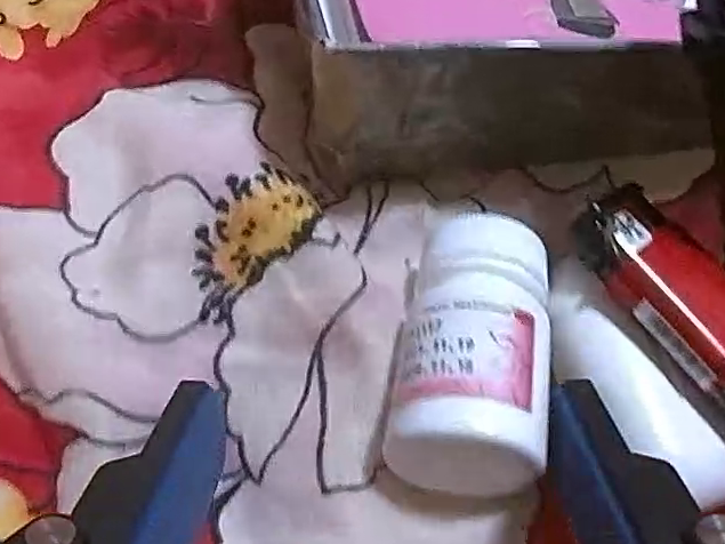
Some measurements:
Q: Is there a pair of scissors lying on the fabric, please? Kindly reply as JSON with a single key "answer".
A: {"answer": "no"}
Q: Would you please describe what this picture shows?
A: A white bottle with a pink and white label stands out on a red fabric with a large pale flower print, with a red lighter, another white object and a box nearby, and two blue and black gripper fingers at the bottom edge.
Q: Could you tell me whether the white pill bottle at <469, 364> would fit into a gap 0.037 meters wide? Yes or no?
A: Yes
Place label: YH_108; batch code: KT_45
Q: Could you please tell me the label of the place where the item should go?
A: The item should go to the place labelled YH_108.
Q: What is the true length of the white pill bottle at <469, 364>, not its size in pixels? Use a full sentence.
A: Tip to tip, the white pill bottle at <469, 364> measures about 0.051 meters.
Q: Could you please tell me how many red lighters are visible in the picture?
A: One red lighter
